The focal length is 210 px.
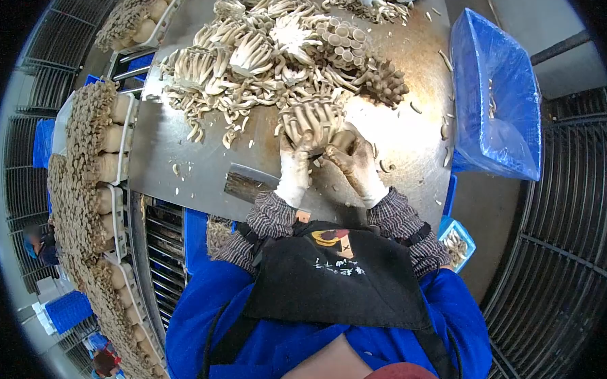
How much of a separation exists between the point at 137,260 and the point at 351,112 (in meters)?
1.227

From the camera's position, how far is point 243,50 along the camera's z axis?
1.556 ft

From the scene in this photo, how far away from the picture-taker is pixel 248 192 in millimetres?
647

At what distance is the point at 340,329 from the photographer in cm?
19.7

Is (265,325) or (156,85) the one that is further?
(156,85)

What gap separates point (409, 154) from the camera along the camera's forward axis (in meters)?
0.584

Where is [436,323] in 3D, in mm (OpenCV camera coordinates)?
(168, 172, 183)

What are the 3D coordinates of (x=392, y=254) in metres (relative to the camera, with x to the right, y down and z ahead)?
(0.159, 0.118, 0.339)

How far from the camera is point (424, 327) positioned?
181 mm

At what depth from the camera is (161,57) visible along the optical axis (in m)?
0.642

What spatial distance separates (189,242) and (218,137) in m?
1.026

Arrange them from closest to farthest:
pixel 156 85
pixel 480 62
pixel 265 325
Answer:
pixel 265 325, pixel 480 62, pixel 156 85

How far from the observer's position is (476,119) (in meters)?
0.430

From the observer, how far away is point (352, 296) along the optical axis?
0.241m

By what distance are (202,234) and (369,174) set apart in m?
1.466

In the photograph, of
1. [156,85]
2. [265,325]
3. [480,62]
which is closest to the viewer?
[265,325]

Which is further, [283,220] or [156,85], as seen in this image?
[156,85]

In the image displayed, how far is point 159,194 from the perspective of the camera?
0.691m

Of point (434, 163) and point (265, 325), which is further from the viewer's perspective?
point (434, 163)

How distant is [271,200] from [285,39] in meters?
0.454

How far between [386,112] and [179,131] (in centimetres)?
72.8

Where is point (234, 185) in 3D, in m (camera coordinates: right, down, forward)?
(-0.224, -0.013, 0.651)

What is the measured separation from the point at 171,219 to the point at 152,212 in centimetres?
30.6
